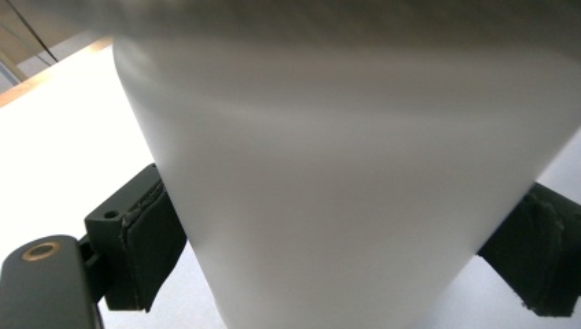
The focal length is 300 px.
From where the picture was taken, the surface at x=165, y=214 is about 7.7 cm away.
From where the picture was taken, the surface at x=34, y=220 is about 20.3 cm away.
From where the picture was taken, the surface at x=33, y=129 is about 27.3 cm away.
